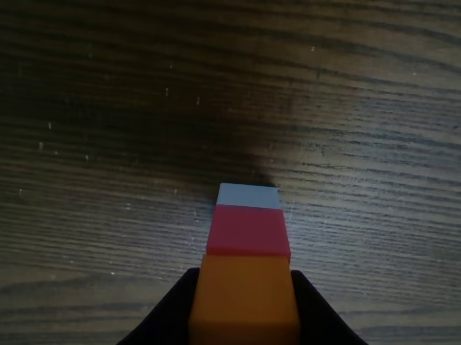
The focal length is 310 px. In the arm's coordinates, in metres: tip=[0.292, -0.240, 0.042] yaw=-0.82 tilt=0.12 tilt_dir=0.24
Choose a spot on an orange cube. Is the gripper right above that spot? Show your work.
Orange cube: pixel (246, 307)
Where the gripper would land: (241, 209)
Offset right in the image ≈ 0.002 m
Offset up in the image ≈ 0.014 m (measured parallel to the ground, though from here the point appears below the landing spot)
Image right, in the arm's axes = (cos(yaw), sin(yaw)) = (cos(-0.82), sin(-0.82)) = (0.682, -0.731)
Image up, in the arm's axes = (-sin(yaw), cos(yaw)) = (0.731, 0.682)
Move = offset right · image right + offset up · image up = 0.002 · (0.682, -0.731) + 0.014 · (0.731, 0.682) = (0.012, 0.008) m
Target = tip + move = (0.292, -0.240) + (0.012, 0.008) = (0.304, -0.232) m
Length of the move = √(0.012² + 0.008²) = 0.014 m
Lined up (within 0.02 m)? 0.014 < 0.02, so yes
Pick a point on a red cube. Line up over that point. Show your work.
Red cube: pixel (247, 231)
Where the gripper would land: (241, 209)
Offset right in the image ≈ 0.002 m
Offset up in the image ≈ 0.016 m (measured parallel to the ground, though from here the point appears below the landing spot)
Image right, in the arm's axes = (cos(yaw), sin(yaw)) = (cos(-0.82), sin(-0.82)) = (0.682, -0.731)
Image up, in the arm's axes = (-sin(yaw), cos(yaw)) = (0.731, 0.682)
Move = offset right · image right + offset up · image up = 0.002 · (0.682, -0.731) + 0.016 · (0.731, 0.682) = (0.013, 0.009) m
Target = tip + move = (0.292, -0.240) + (0.013, 0.009) = (0.305, -0.231) m
Length of the move = √(0.013² + 0.009²) = 0.016 m
Lined up before the move (within 0.02 m)? 0.016 < 0.02, so yes
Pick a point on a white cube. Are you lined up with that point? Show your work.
White cube: pixel (249, 195)
Where the gripper would land: (241, 209)
Offset right in the image ≈ 0.003 m
Offset up in the image ≈ 0.012 m
Image right, in the arm's axes = (cos(yaw), sin(yaw)) = (cos(-0.82), sin(-0.82)) = (0.682, -0.731)
Image up, in the arm's axes = (-sin(yaw), cos(yaw)) = (0.731, 0.682)
Move = offset right · image right + offset up · image up = 0.003 · (0.682, -0.731) + 0.012 · (0.731, 0.682) = (0.011, 0.006) m
Target = tip + move = (0.292, -0.240) + (0.011, 0.006) = (0.303, -0.234) m
Length of the move = √(0.011² + 0.006²) = 0.013 m
Lined up (within 0.02 m)? 0.013 < 0.02, so yes
